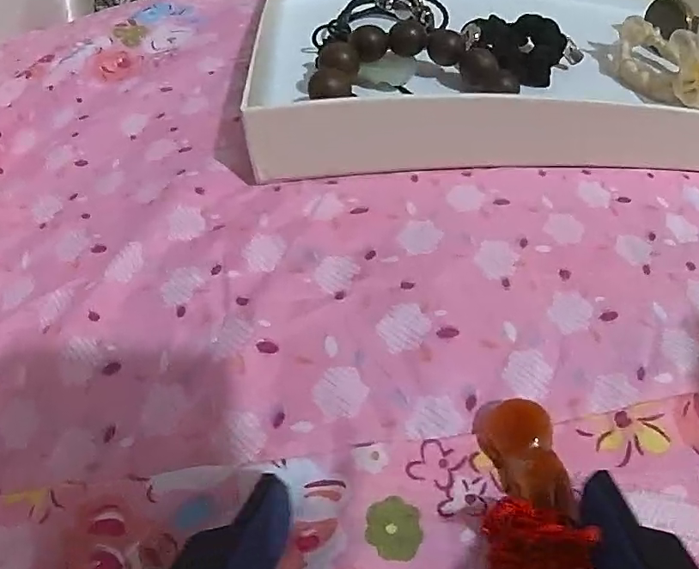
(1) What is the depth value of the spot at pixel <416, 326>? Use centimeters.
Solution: Approx. 15.5 cm.
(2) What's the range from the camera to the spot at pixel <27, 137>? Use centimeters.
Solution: Approx. 25.0 cm.
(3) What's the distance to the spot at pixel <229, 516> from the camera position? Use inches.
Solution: Approx. 4.7 in.
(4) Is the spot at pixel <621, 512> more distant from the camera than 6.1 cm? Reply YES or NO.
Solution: YES.
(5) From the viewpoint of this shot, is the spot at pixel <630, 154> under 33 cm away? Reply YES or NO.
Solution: YES.
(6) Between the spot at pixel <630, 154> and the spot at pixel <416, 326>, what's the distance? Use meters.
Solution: Approx. 0.130 m.
